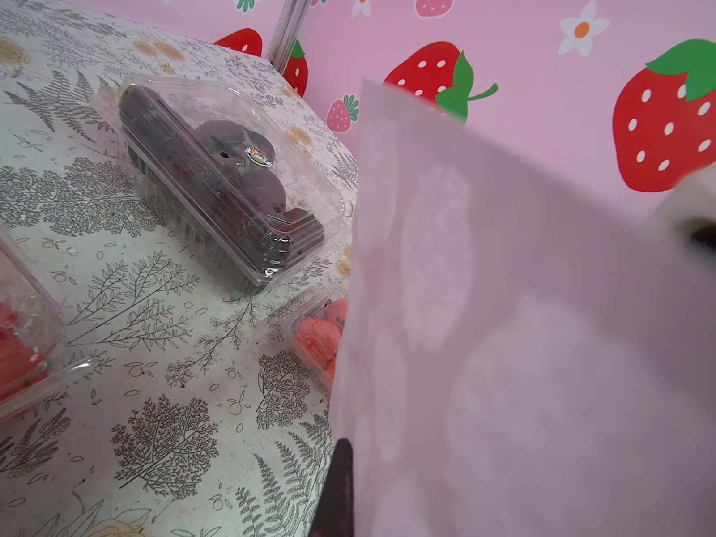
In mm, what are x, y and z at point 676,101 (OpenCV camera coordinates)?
(446, -219, 430)

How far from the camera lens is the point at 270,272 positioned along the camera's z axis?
24.3 cm

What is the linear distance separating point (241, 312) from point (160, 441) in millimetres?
110

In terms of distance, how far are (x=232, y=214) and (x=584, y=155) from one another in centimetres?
55.0

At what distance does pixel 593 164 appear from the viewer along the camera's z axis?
0.49 metres

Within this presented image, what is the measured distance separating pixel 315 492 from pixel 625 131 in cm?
61.3

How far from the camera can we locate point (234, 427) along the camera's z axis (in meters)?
0.21

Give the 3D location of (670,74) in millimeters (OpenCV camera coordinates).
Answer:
(432, -250, 426)

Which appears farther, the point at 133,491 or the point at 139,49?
the point at 139,49

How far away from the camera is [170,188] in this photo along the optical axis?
24.1cm

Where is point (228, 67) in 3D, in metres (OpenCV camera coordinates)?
(-0.230, -0.332, 0.540)

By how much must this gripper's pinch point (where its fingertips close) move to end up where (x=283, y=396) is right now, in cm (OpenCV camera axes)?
(-6.2, 4.7, 15.5)

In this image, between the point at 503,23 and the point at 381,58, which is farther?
the point at 381,58

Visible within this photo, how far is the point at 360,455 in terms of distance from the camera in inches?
3.37

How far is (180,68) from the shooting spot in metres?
0.45

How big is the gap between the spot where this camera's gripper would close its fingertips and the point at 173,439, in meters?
0.16

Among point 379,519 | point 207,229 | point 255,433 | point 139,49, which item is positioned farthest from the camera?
point 139,49

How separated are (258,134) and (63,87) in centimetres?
19.9

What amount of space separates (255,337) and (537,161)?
536 millimetres

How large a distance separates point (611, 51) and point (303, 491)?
648 millimetres

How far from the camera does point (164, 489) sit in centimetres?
17.4

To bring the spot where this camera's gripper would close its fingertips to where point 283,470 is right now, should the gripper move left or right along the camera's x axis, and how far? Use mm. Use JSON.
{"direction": "left", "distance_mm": 54}

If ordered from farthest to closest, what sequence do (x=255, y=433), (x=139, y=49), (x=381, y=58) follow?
1. (x=381, y=58)
2. (x=139, y=49)
3. (x=255, y=433)

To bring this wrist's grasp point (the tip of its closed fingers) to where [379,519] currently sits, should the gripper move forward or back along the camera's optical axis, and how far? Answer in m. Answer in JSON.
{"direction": "back", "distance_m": 0.030}

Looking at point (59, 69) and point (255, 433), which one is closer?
point (255, 433)

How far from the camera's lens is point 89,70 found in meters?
0.34

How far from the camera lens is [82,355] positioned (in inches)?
7.45
